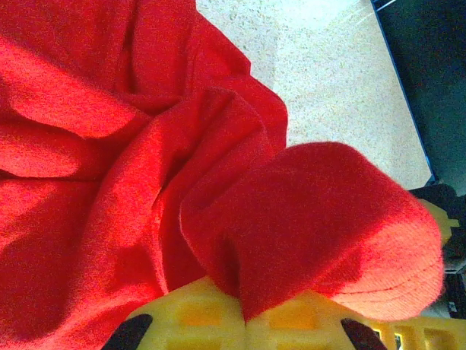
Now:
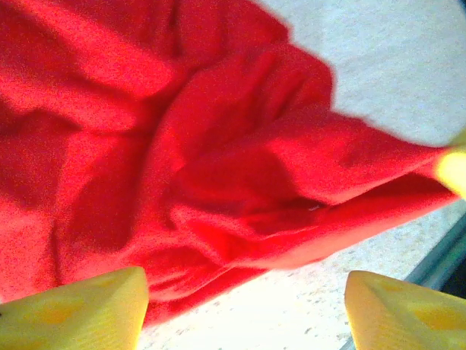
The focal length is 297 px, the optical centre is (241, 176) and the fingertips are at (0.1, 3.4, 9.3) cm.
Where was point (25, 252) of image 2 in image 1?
out of view
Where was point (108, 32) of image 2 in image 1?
[44, 62]
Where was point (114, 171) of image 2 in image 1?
[48, 229]
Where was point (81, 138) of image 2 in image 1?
[8, 189]
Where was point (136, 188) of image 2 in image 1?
[76, 250]
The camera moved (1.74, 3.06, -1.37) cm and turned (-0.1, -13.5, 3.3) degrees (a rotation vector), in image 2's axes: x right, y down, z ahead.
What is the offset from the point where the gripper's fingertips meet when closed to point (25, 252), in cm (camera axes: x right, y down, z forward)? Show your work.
Same point in image 1: out of view, so can't triangulate
Estimated depth ≈ 13.5 cm
Right of the camera ≈ -10.0 cm
Down from the camera ≈ 3.5 cm
Offset = (right, down, depth) − fingertips = (-10.0, 3.5, 13.5) − (0.1, 3.4, 9.3) = (-10.1, 0.1, 4.2) cm
Between the fingers? no
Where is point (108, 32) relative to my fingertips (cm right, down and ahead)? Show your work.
Same point in image 1: (44, 62)
Lens distortion: small
Corrected for the turn = (44, 62) rotated by (0.1, 13.5, -3.3) degrees = (127, 83)
Parallax in y = 83 − 32 = 51 px
Pixels from centre = 83 − 176 = -93 px
Depth = (focal length × move down − pixels from centre × move ahead) ÷ parallax = (297 × 3.06 − (-93) × (-1.37)) ÷ 51 = (908.82 − 127.41) ÷ 51 = 781.41 ÷ 51 = 15.3 cm
Right of the camera ≈ -7.0 cm
Down from the camera ≈ -7.5 cm
Offset = (right, down, depth) − fingertips = (-7.0, -7.5, 15.3) − (0.1, 3.4, 9.3) = (-7.1, -10.9, 6.0) cm
Between the fingers? no
